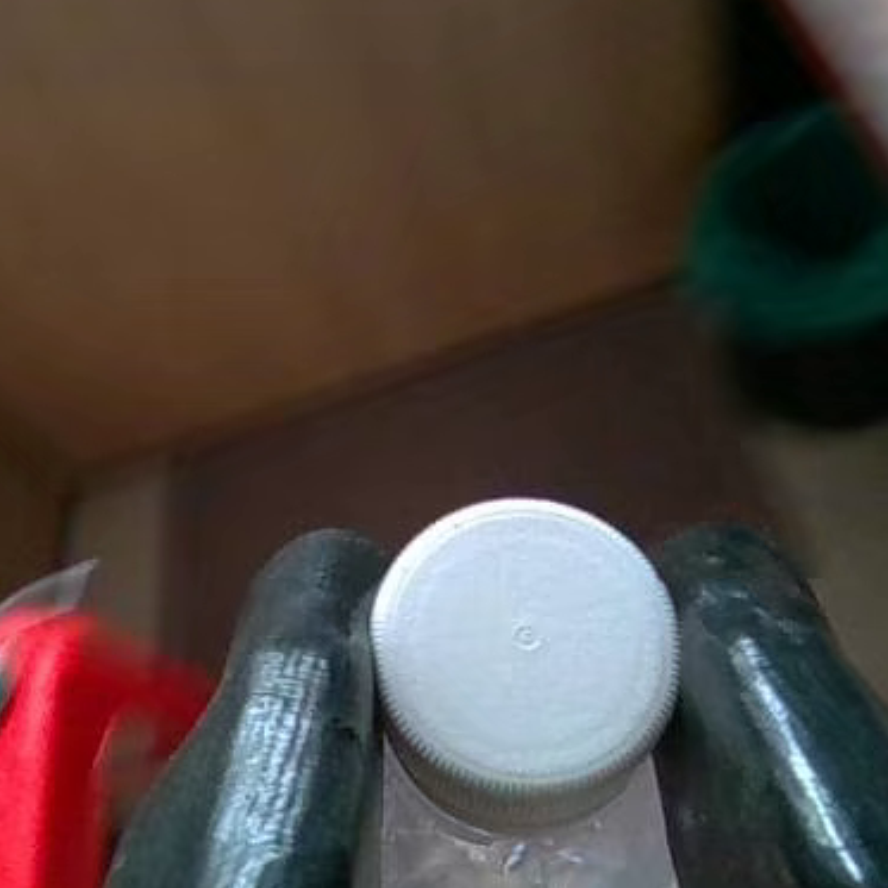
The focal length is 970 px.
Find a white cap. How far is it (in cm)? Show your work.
Position in the image: (522, 622)
Opposite edges: (502, 502), (555, 821)
Apparent span = √((555 - 502)² + (821 - 502)²) = 323 px
Physical span ≈ 2.8 cm
Distance from the camera = focal length · physical span / apparent span = 970 · 2.8 / 323 = 8.4 cm
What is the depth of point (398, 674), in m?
0.08
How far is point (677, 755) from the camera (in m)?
0.08
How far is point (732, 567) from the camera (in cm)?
8.7
